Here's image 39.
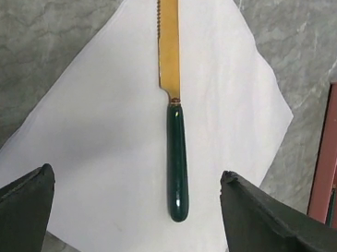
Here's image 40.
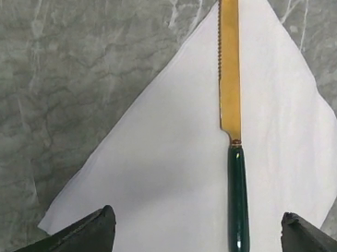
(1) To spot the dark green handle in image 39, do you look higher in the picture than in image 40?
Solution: yes
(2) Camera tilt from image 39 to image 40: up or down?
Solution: up
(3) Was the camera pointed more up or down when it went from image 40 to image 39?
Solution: down
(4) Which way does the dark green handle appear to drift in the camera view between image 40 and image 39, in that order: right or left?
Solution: left
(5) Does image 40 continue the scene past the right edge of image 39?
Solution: no
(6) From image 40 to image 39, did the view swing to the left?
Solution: no
